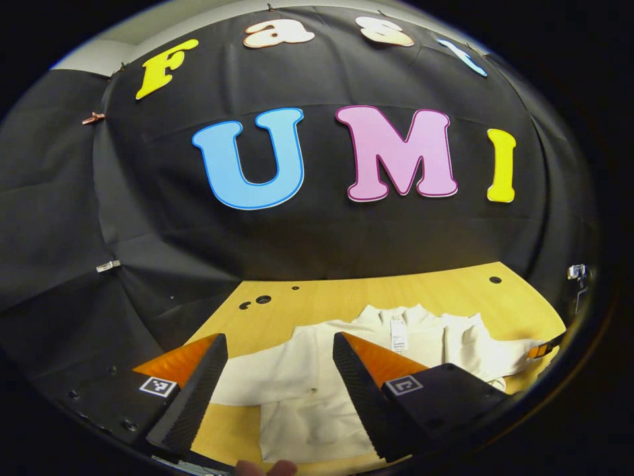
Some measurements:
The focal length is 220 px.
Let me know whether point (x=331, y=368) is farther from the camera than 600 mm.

No.

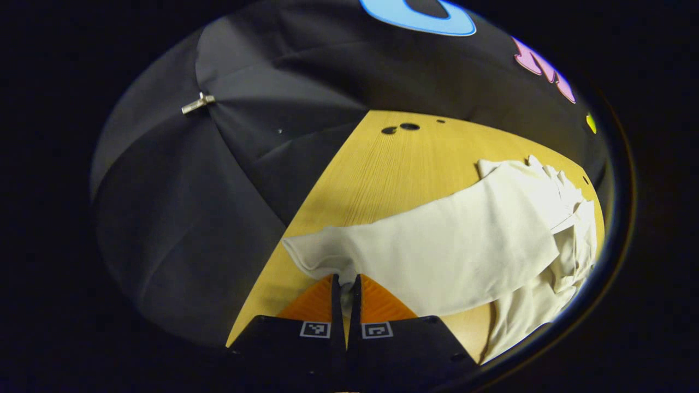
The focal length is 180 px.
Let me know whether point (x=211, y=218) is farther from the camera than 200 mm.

Yes.

